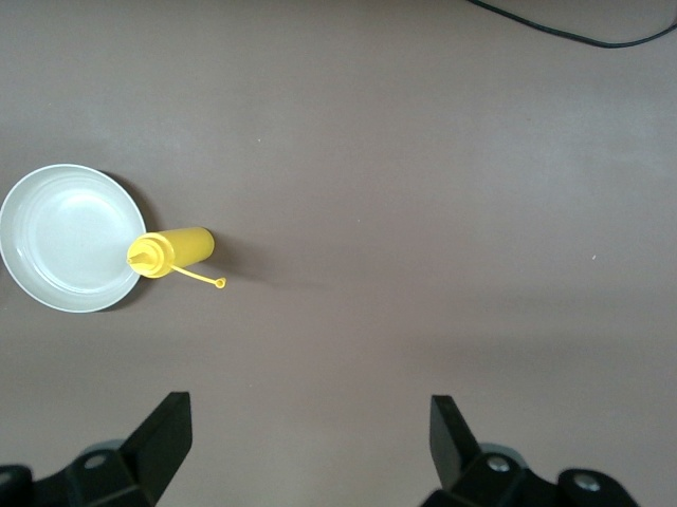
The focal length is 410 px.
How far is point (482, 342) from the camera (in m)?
0.57
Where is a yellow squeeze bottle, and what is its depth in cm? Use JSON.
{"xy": [159, 254], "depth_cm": 41.5}
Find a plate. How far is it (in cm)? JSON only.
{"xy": [71, 222], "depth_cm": 55.3}
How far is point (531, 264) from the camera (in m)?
0.56
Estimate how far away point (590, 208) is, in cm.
54.7
